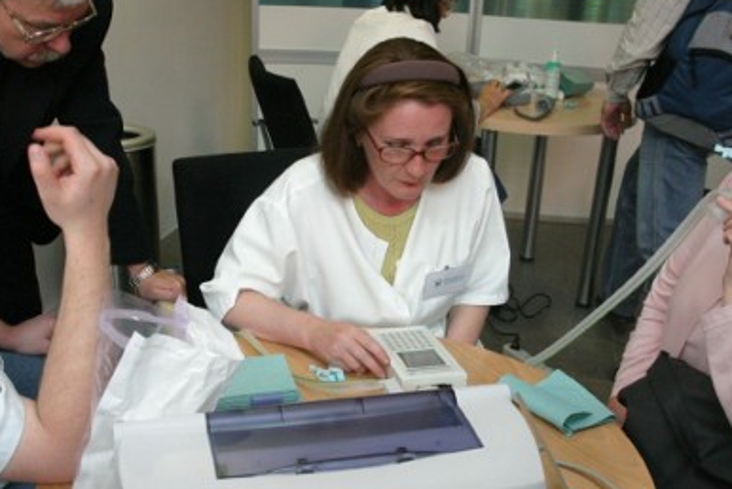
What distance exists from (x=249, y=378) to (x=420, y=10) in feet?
8.01

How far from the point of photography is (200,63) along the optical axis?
4248 mm

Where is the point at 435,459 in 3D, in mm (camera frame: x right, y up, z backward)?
(66, -204, -810)

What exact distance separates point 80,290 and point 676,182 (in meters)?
2.37

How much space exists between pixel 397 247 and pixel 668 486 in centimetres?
68

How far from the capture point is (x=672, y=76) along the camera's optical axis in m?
2.85

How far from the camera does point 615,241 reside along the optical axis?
3503 millimetres

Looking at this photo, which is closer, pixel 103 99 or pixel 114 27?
pixel 103 99

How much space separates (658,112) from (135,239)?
1818 mm

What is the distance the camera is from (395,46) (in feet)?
5.43

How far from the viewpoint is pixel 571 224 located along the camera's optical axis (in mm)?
4620

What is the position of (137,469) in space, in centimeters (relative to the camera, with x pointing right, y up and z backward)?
(-21, -20, -77)

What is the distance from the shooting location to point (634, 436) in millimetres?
1340

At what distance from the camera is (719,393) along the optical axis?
1.24 metres

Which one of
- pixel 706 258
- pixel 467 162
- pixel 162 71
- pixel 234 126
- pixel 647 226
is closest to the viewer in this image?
pixel 706 258

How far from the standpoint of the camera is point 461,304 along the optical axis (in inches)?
70.8

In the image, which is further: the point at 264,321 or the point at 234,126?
the point at 234,126

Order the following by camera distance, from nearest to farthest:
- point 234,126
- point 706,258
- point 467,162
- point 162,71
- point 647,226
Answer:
1. point 706,258
2. point 467,162
3. point 647,226
4. point 162,71
5. point 234,126

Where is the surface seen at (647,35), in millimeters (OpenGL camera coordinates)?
(937, 695, -2922)

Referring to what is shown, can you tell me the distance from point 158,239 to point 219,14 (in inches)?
57.0

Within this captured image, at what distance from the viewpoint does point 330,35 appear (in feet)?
13.8

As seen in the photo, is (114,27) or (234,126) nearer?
(114,27)

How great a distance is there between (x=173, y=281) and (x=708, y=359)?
1169 millimetres
